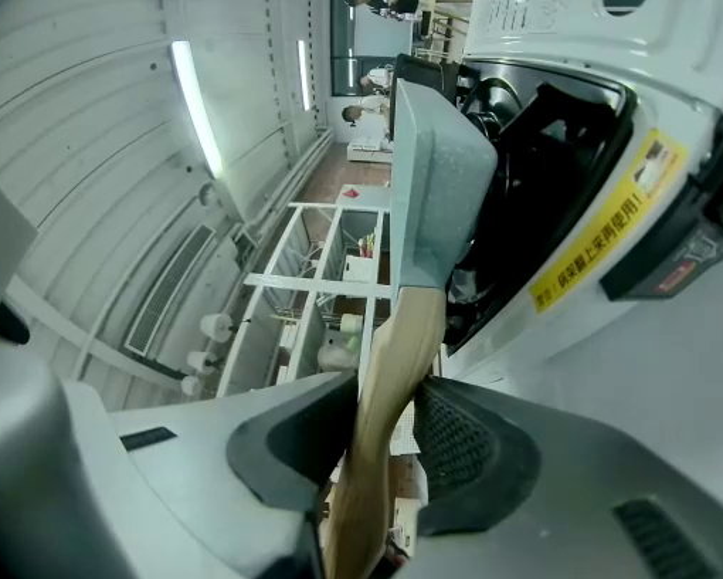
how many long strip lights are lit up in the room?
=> Two long strip lights are lit.
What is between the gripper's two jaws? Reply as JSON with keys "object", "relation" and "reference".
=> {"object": "wooden handle", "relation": "between", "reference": "gripper jaws"}
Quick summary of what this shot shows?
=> A sideways wrist-camera view of a gripper holding a pale blue-green pan by its wooden handle, with a white surface bearing a yellow label on one side and a bright room with white-framed shelving and people behind.
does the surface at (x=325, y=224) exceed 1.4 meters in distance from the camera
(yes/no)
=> yes
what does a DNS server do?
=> It translates domain names into IP addresses so computers can find each other on a network.
